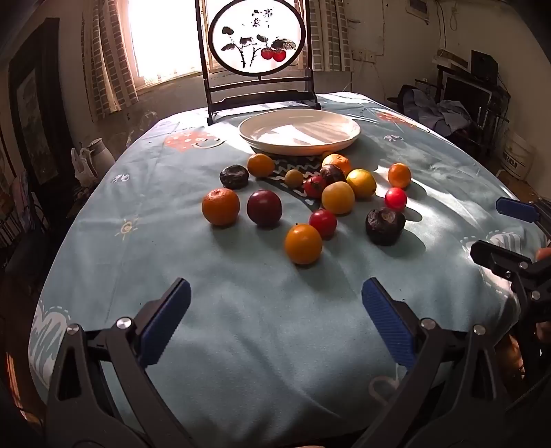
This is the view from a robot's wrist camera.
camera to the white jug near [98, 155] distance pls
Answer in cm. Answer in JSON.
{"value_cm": 73.6}

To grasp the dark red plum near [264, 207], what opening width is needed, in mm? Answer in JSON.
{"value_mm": 39}

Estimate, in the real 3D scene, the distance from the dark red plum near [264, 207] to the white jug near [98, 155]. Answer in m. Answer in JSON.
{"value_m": 1.044}

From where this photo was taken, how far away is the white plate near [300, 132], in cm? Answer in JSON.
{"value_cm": 44.6}

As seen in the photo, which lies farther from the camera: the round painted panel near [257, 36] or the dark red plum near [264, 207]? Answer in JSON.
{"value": "round painted panel"}

